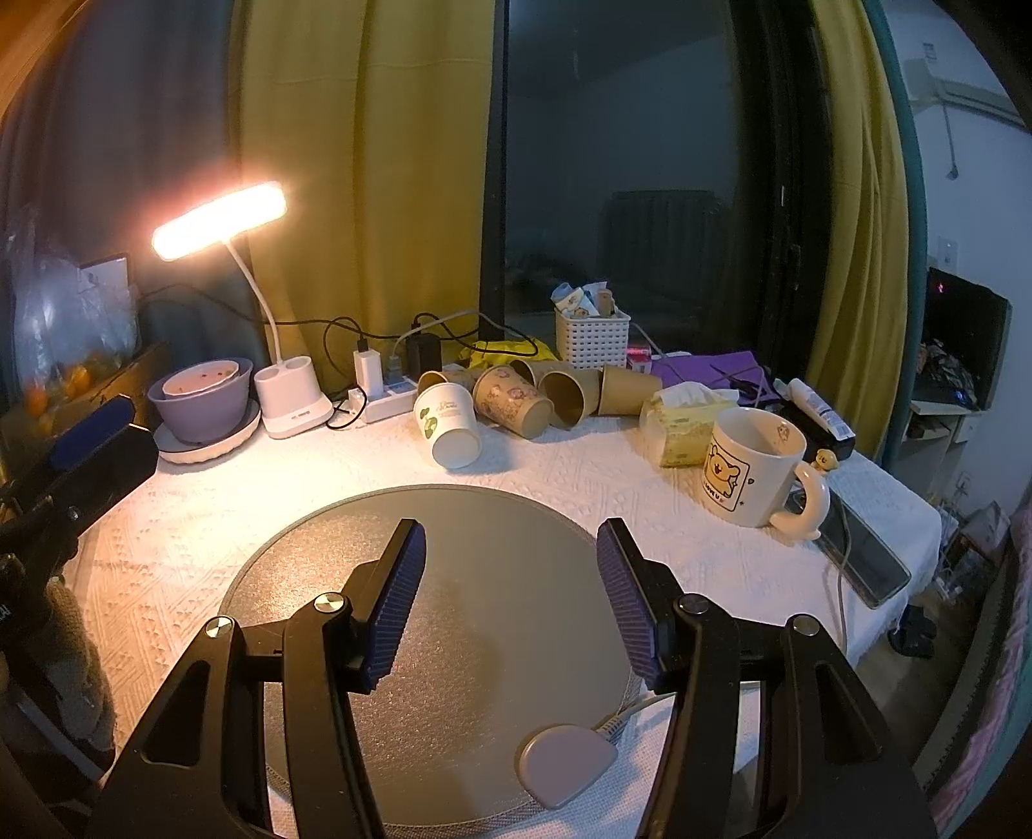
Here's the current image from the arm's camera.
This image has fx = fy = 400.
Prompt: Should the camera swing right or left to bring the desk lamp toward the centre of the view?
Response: Left.

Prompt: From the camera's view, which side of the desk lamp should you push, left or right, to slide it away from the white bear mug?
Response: Right.

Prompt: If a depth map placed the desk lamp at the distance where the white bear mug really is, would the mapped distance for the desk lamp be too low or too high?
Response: Too low.

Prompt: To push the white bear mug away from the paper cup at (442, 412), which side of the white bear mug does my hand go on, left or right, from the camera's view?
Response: Left.

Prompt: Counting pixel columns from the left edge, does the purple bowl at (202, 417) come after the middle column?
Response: No.

